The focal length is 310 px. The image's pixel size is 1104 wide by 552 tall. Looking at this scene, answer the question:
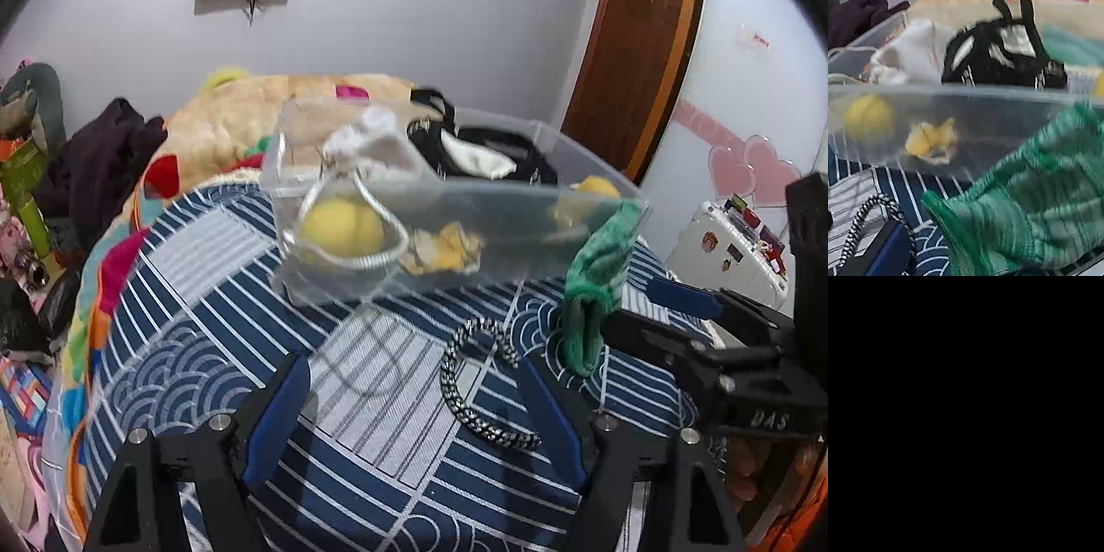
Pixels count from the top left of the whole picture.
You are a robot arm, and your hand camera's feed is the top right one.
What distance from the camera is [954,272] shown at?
0.457ft

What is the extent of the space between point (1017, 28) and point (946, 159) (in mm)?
136

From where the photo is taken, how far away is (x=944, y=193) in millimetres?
202

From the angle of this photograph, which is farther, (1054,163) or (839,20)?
(839,20)

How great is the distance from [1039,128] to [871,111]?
4.05 inches

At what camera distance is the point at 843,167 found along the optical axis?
0.245 m

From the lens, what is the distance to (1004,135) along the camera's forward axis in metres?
0.160

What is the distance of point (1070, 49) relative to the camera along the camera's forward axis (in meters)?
0.278

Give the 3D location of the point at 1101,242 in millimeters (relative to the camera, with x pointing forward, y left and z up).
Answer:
(138, -65, -52)

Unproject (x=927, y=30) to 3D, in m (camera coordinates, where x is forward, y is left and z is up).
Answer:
(0.235, 0.032, 0.083)

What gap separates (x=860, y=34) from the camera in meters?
0.733

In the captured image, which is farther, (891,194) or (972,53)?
(891,194)

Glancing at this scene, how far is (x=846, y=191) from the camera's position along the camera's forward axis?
0.733 ft

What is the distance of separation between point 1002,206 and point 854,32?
0.713m

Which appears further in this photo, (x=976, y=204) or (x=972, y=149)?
(x=972, y=149)

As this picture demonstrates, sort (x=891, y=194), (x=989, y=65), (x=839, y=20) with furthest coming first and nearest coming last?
(x=839, y=20) → (x=891, y=194) → (x=989, y=65)

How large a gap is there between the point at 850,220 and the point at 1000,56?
0.143 meters

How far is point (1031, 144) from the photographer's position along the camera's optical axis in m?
0.127

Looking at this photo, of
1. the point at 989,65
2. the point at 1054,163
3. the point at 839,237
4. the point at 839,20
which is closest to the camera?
the point at 1054,163

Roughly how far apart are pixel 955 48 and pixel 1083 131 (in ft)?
0.451

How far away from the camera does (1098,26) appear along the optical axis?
0.807ft

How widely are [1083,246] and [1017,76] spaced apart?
9.3cm

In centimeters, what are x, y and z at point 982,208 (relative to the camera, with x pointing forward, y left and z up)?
(13.8, -0.7, -3.1)
